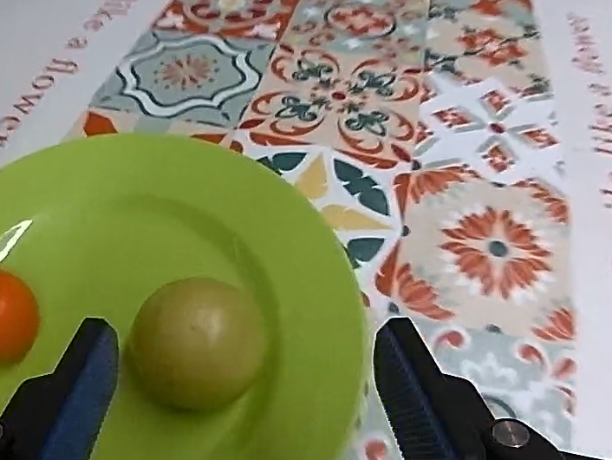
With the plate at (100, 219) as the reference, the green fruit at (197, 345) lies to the right in the picture.
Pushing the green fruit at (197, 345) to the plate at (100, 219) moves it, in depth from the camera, farther
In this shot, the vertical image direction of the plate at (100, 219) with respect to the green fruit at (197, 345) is up.
